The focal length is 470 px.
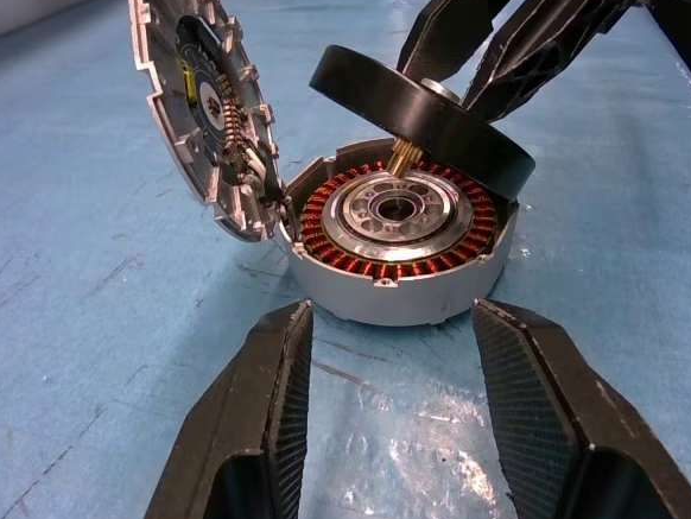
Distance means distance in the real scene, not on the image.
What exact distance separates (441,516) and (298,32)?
1.460 ft

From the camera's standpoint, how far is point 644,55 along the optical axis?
0.339 metres

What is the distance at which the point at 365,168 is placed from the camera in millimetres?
215

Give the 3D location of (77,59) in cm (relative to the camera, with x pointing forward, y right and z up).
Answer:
(46.2, -26.0, 19.4)

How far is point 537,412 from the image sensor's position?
0.235 feet

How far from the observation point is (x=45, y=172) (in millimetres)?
298

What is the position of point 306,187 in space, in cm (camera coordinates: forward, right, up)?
(20.4, -1.6, 3.1)

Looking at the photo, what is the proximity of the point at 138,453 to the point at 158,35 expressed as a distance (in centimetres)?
12.3

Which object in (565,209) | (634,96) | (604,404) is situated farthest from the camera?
(634,96)

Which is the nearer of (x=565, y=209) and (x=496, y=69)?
(x=496, y=69)

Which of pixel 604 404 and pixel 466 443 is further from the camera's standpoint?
pixel 466 443

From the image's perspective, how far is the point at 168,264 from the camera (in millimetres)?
219

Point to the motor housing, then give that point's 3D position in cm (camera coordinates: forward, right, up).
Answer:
(391, 240), at (17.0, 1.7, 0.7)

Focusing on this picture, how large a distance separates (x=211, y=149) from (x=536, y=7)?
10.4 cm

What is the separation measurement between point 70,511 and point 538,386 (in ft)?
0.461

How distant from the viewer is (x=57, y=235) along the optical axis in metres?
0.245

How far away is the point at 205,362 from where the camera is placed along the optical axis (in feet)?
0.569

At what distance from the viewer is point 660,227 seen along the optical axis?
0.663 ft
